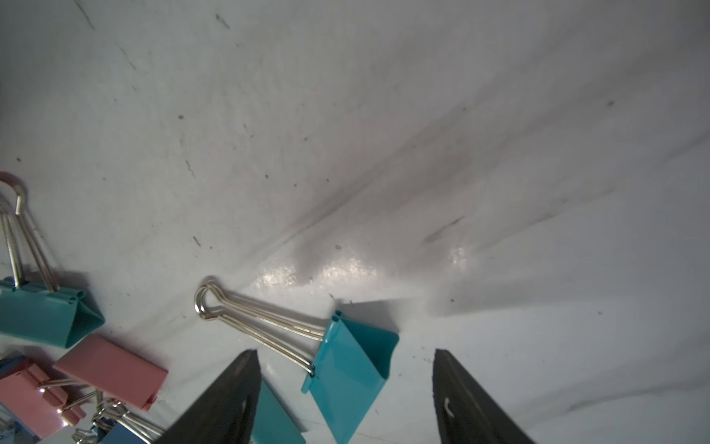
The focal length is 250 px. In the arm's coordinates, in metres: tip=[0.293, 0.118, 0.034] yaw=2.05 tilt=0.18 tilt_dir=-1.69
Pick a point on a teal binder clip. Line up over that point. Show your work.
Teal binder clip: at (352, 372)
Where the gripper would land: (351, 343)
Error right in the image ~ 0.002 m
Error up in the image ~ -0.012 m
Image right, in the arm's axes = (cos(yaw), sin(yaw)) = (cos(2.05), sin(2.05)) = (-0.461, 0.887)
Image up, in the arm's axes = (-sin(yaw), cos(yaw)) = (-0.887, -0.461)
Move = error right * image right + error up * image up = 0.002 * (-0.461, 0.887) + (-0.012) * (-0.887, -0.461) = (0.010, 0.007) m
Target = tip + move = (0.293, 0.118) + (0.010, 0.007) = (0.303, 0.125) m
Length of the move = sqrt(0.010**2 + 0.007**2) = 0.012 m
Lined up already (within 0.02 m)? 0.012 < 0.02, so yes
